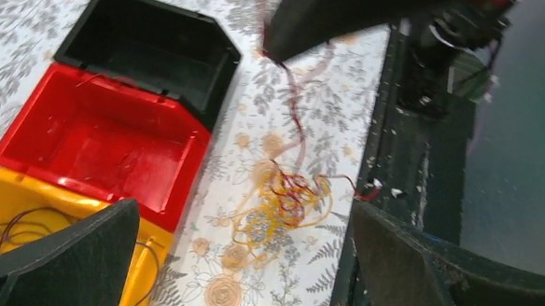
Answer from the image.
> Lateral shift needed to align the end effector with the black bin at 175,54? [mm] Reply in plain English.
The horizontal offset in the image from the tool tip to the black bin at 175,54 is 98mm left.
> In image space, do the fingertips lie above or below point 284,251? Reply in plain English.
The fingertips appear above point 284,251 in the picture.
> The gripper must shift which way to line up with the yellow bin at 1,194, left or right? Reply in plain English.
Measured against the claw, the yellow bin at 1,194 lies left.
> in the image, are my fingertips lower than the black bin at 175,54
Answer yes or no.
Yes.
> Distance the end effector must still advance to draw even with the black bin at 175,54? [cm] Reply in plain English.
Depth-wise, along the approach, the black bin at 175,54 lies in front of the fingers by 34.5cm.
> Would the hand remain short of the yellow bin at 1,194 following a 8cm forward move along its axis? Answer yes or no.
Yes
